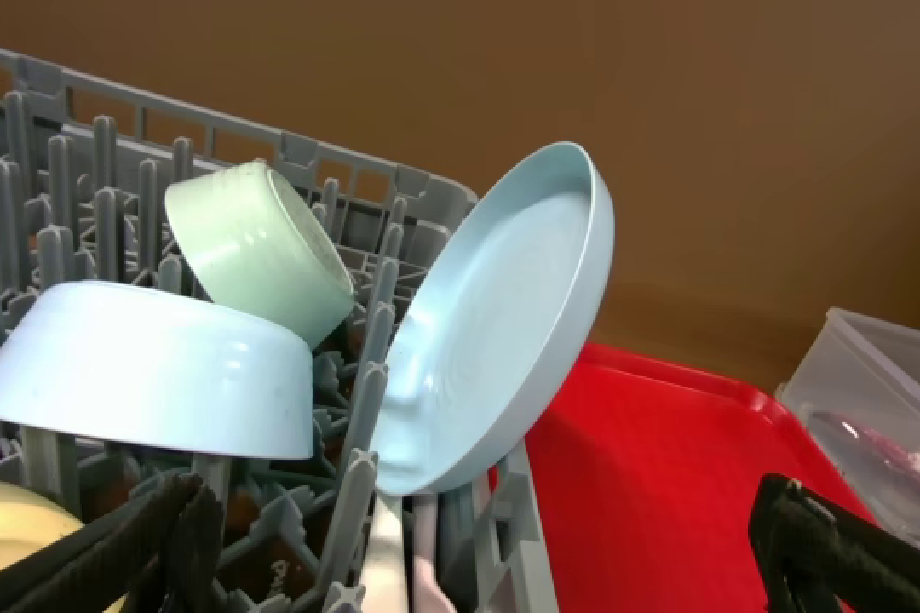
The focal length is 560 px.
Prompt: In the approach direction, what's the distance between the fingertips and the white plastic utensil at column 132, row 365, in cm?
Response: 7.2 centimetres

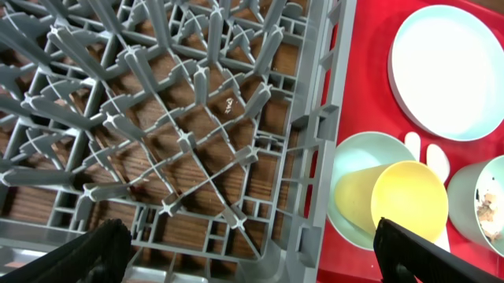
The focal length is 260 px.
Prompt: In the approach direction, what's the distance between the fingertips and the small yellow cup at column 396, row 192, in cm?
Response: 12.7 centimetres

